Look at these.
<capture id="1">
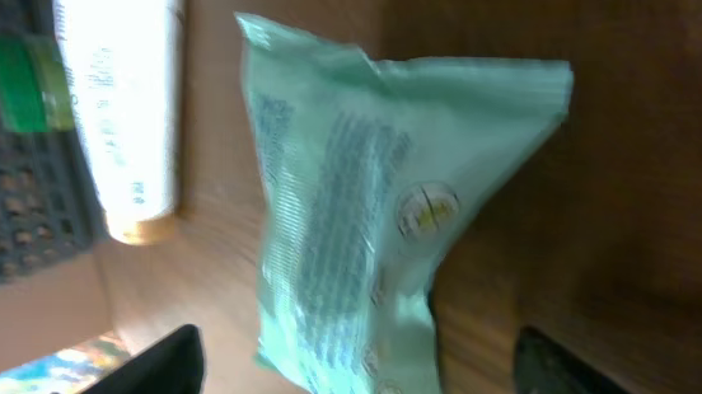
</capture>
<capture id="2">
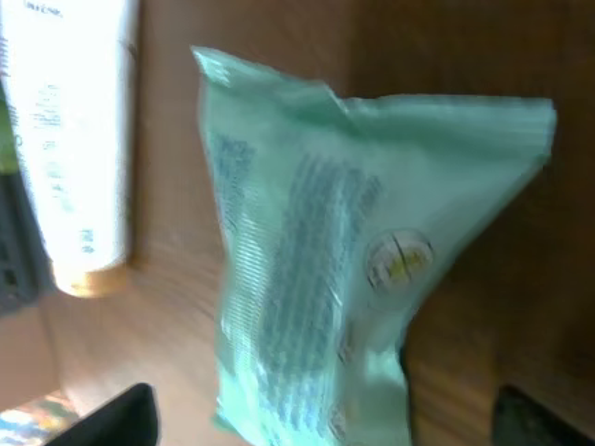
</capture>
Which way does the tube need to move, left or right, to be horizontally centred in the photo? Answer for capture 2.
right
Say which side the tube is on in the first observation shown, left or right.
left
